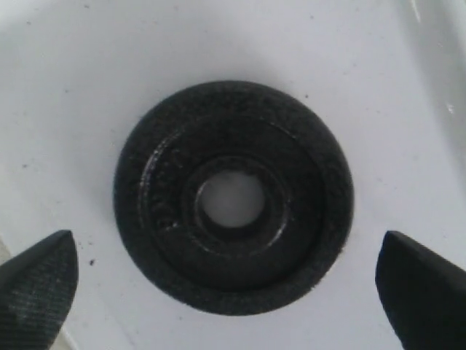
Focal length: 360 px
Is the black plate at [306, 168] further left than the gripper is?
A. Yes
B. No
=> B. No
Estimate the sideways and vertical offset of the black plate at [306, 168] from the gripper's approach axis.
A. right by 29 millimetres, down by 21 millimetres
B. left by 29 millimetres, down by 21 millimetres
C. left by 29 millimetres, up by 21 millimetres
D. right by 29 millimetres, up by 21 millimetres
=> D. right by 29 millimetres, up by 21 millimetres
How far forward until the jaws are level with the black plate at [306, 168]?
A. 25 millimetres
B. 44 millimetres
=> A. 25 millimetres
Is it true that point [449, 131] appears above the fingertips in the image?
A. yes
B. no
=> A. yes
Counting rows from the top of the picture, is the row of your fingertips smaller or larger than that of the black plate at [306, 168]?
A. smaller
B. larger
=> B. larger
